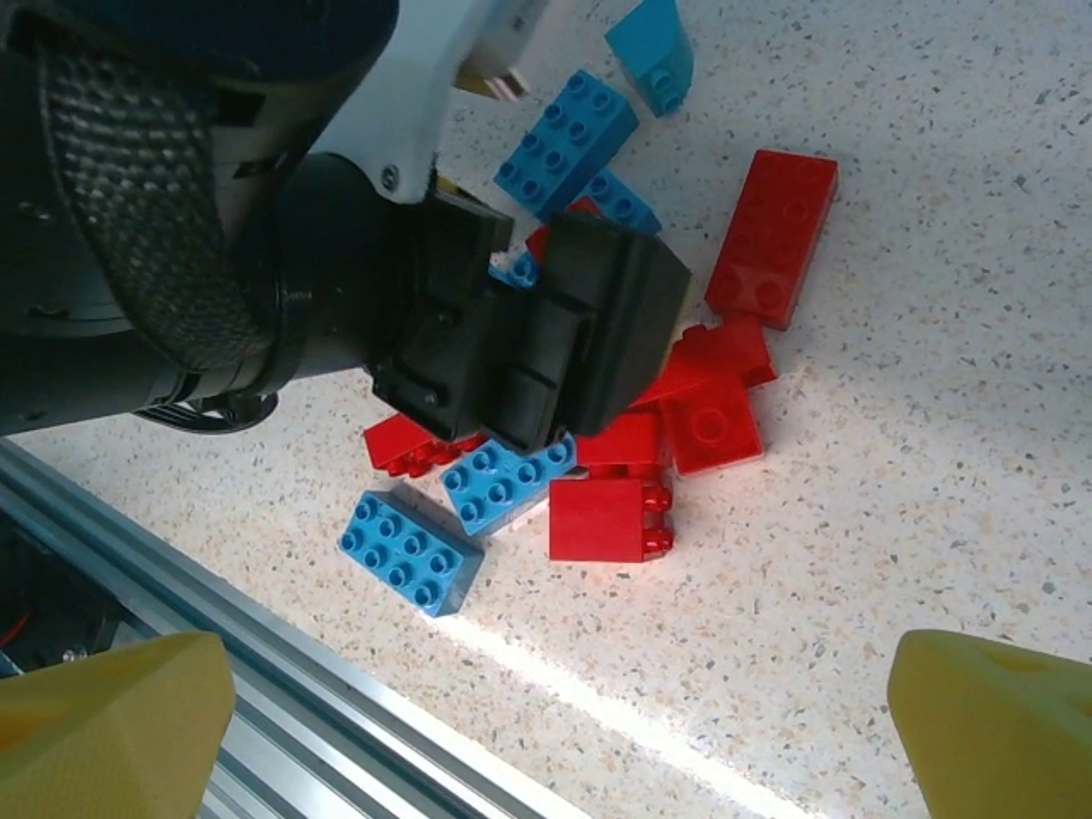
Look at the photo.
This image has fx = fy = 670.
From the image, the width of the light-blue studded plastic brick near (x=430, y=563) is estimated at 3.4 cm.
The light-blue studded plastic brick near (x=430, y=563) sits 29.3 cm from the camera.
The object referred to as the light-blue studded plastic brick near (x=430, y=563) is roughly 6.6 cm long.
